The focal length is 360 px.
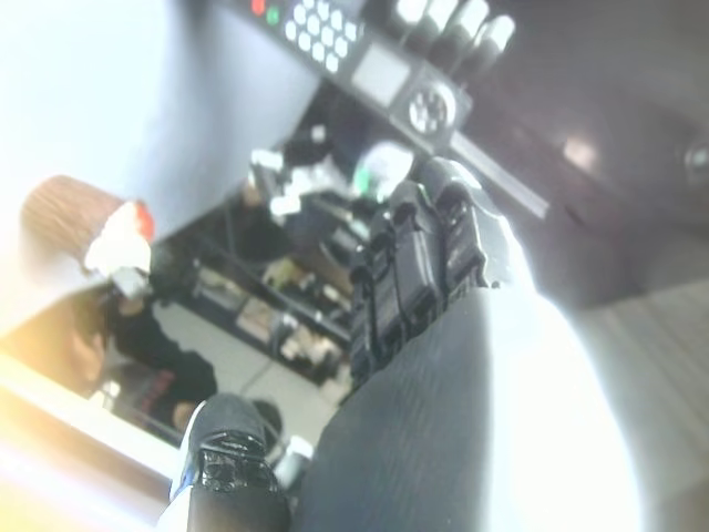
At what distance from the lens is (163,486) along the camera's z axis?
1.446 ft
